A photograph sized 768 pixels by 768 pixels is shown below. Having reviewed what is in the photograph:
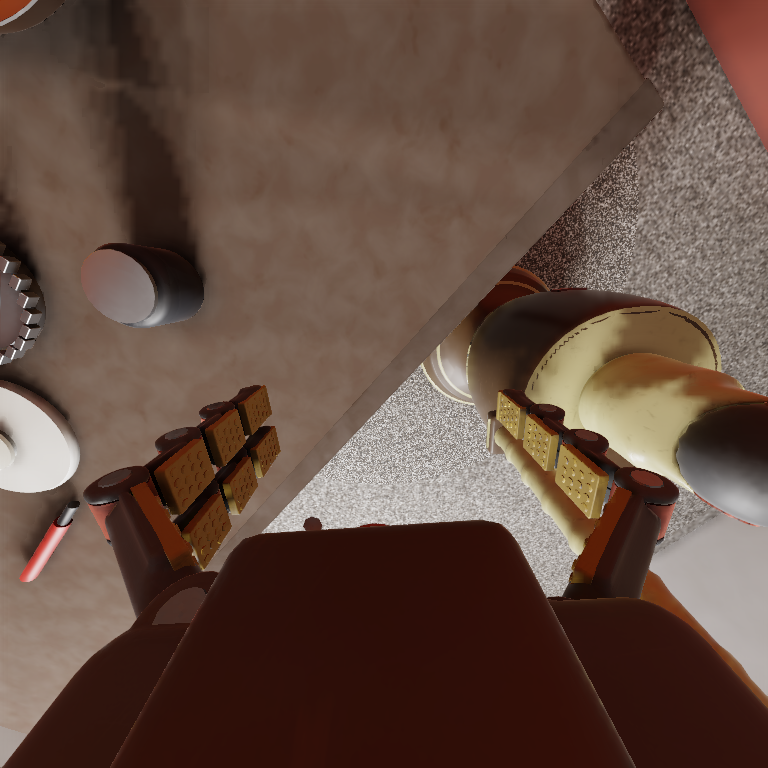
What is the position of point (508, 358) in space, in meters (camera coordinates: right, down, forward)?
(0.235, -0.048, 0.530)

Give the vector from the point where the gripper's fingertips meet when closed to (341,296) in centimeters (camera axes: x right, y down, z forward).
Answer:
(-5.9, -13.7, 22.1)

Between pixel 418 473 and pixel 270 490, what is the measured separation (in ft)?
3.421

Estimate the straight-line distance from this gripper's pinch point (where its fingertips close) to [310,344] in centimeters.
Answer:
27.7

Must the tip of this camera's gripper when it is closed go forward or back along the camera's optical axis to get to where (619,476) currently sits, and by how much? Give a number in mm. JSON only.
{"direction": "back", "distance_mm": 79}

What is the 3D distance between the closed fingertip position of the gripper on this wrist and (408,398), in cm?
113.0

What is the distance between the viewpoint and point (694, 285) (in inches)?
44.73

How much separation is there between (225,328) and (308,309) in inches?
4.87

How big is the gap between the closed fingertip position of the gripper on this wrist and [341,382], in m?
0.273

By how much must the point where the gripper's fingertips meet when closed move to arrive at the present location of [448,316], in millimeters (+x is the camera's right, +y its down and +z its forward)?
(91, -112, 231)

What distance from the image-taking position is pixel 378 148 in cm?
33.2

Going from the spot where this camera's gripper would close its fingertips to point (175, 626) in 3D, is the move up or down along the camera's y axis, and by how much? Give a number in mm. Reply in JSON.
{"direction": "down", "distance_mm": 22}

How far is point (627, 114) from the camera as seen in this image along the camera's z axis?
1.061 feet

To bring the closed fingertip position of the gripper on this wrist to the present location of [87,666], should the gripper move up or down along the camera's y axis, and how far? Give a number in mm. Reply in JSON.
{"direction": "down", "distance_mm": 23}

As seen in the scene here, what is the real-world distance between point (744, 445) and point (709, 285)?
1.368m

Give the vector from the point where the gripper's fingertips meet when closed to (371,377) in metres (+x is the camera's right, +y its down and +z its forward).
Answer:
(-0.020, -0.026, 0.263)

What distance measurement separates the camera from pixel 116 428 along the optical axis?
45.5cm

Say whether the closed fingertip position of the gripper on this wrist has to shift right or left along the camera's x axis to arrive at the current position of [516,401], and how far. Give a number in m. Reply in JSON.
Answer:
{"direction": "right", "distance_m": 0.068}

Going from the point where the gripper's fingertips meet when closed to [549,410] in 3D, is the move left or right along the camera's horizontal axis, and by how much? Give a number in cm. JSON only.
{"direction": "right", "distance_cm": 7.7}

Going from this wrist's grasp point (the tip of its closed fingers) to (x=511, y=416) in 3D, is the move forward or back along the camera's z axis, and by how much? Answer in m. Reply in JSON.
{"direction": "back", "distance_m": 0.020}
